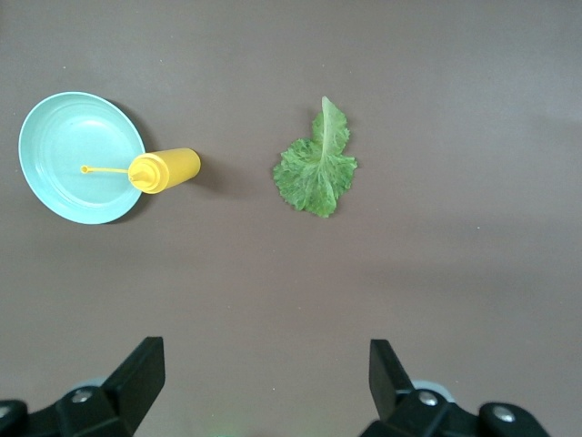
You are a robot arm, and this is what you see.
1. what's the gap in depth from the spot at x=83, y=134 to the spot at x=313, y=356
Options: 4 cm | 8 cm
8 cm
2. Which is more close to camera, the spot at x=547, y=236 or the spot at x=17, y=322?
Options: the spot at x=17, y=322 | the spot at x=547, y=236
the spot at x=547, y=236
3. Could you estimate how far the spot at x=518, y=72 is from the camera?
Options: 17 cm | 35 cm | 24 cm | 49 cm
49 cm
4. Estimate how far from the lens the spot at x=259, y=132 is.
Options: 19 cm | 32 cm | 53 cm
53 cm
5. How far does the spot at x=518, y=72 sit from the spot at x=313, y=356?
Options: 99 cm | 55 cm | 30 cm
55 cm
